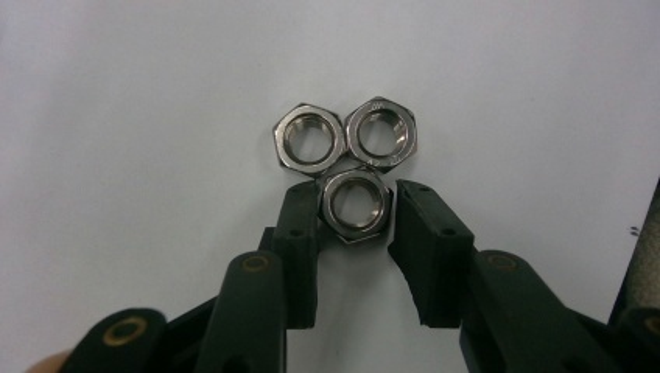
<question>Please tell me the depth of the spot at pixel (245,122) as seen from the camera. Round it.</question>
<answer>Approx. 4 inches.</answer>
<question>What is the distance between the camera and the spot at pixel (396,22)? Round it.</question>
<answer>Approx. 5 inches.</answer>
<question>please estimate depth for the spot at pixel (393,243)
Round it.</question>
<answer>Approx. 4 inches.</answer>
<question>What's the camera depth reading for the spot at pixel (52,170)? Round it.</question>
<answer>Approx. 4 inches.</answer>
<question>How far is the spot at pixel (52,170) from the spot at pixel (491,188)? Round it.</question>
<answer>Approx. 6 inches.</answer>
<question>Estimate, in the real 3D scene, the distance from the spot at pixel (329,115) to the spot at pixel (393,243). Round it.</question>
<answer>Approx. 2 inches.</answer>
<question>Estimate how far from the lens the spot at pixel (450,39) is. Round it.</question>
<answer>Approx. 5 inches.</answer>
